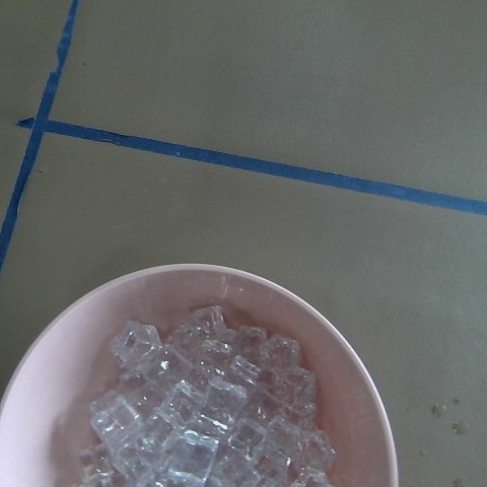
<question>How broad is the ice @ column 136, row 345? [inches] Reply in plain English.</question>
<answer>Measured across, the ice @ column 136, row 345 comes to 1.2 in.</answer>
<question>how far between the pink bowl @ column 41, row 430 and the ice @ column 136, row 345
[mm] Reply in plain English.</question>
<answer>Going straight from the pink bowl @ column 41, row 430 to the ice @ column 136, row 345 covers 73 mm.</answer>
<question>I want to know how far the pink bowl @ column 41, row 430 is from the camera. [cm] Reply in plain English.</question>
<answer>In camera coordinates, the pink bowl @ column 41, row 430 has a depth of 27.5 cm.</answer>
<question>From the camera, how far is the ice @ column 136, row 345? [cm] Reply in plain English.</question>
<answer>The ice @ column 136, row 345 is at a depth of 30.2 cm.</answer>
